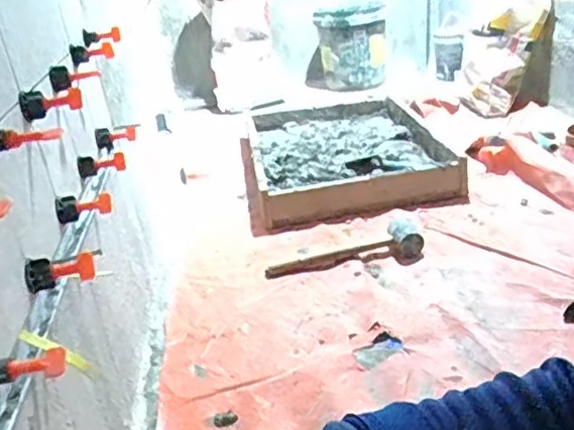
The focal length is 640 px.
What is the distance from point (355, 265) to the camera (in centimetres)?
135.3

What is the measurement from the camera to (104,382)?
33.72 inches

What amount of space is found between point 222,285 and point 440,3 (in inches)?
73.13

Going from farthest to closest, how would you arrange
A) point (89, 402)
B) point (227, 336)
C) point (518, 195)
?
point (518, 195)
point (227, 336)
point (89, 402)

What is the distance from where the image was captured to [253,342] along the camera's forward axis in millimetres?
1143

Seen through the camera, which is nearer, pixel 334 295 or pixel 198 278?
pixel 334 295

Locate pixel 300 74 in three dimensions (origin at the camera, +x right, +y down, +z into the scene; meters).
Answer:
(0.062, -0.635, 2.923)

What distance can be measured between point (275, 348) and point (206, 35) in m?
1.916

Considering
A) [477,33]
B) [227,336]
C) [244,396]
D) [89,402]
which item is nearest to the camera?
[89,402]

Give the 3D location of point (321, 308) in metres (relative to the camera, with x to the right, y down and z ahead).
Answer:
(0.067, 0.182, 1.226)

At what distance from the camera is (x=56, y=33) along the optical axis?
2.973 feet

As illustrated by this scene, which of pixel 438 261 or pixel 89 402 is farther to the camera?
pixel 438 261

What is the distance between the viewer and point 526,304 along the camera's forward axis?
44.72 inches

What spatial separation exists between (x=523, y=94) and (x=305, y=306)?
1.293m

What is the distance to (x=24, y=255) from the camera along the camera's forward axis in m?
0.603

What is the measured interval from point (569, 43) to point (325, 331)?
1.354 m

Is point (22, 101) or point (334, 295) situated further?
point (334, 295)

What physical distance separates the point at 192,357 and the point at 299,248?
16.77 inches

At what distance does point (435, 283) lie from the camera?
1251 millimetres

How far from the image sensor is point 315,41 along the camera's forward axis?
281.3 cm

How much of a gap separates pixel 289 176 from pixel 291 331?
607 millimetres

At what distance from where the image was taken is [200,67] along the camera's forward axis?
2738mm

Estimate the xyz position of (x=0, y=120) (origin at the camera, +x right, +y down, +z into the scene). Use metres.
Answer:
(-0.267, -0.088, 0.621)
